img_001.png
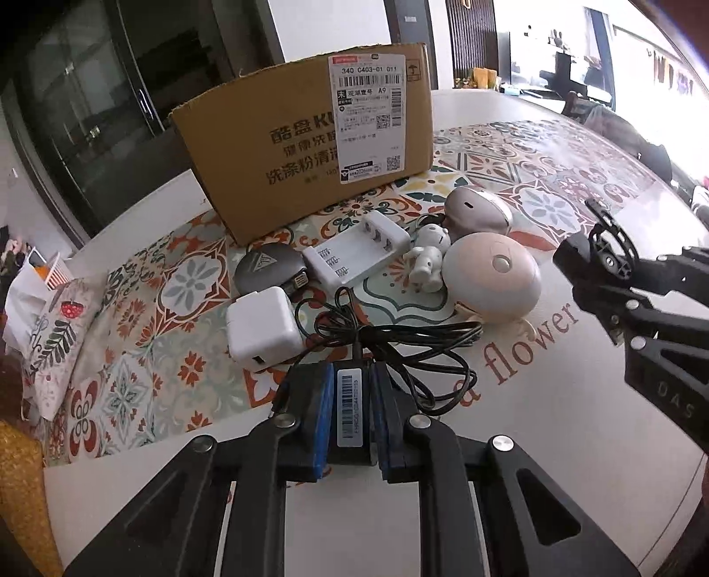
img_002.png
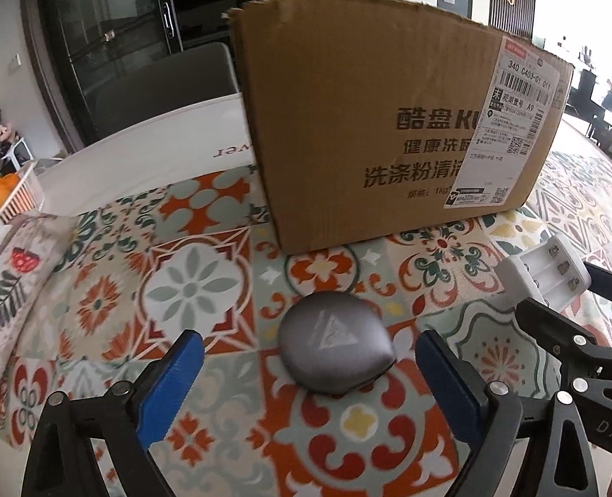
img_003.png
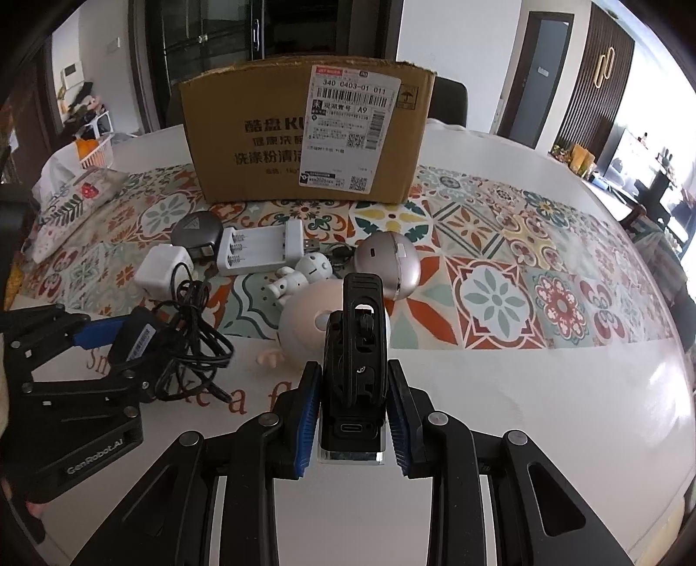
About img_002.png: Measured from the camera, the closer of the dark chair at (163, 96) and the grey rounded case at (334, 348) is the grey rounded case.
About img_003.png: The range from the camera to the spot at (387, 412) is 9.0 centimetres.
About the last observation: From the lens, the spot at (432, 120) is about 52.8 centimetres away.
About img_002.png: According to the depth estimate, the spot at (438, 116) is 11.8 centimetres from the camera.
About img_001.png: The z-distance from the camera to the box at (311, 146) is 21.1 centimetres.
